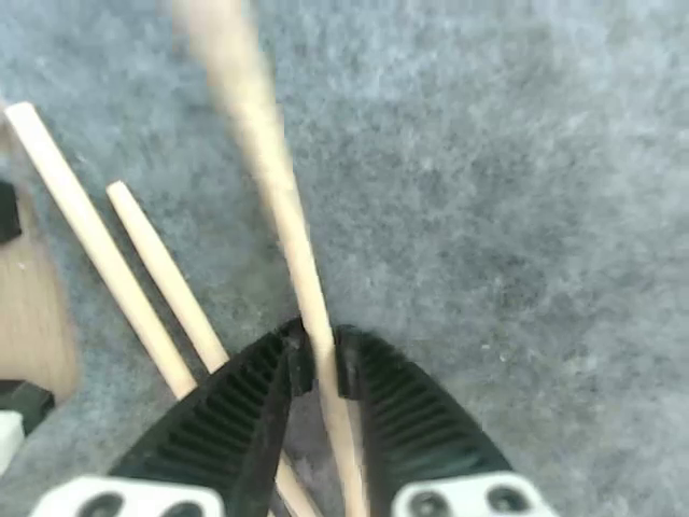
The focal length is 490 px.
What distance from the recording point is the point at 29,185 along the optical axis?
121 mm

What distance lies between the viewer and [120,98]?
11.8 cm

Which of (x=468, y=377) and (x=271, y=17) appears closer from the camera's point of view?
(x=271, y=17)

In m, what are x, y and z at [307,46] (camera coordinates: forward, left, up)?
(0.117, 0.008, 0.049)

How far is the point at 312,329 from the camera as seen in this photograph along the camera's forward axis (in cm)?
12.4

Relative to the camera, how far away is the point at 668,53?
121 mm

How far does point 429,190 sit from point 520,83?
0.034 m

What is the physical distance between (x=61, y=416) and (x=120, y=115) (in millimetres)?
85

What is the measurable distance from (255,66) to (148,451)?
3.40 inches

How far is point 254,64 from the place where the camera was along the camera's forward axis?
0.385 ft

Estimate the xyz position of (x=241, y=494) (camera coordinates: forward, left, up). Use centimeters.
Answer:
(7.8, 1.6, -3.8)

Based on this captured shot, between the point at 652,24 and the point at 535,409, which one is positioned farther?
the point at 535,409

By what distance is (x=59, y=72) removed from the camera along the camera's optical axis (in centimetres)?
11.6

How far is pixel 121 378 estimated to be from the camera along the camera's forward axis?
0.447 ft

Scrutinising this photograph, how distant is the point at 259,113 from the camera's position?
120 mm

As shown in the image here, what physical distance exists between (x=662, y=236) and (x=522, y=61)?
2.41 inches

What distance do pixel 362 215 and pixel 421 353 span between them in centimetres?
4.3

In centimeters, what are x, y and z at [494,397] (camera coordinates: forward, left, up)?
(14.2, -4.5, -4.2)

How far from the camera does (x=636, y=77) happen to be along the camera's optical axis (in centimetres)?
12.2

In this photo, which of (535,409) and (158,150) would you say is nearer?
(158,150)

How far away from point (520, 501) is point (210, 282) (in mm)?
90
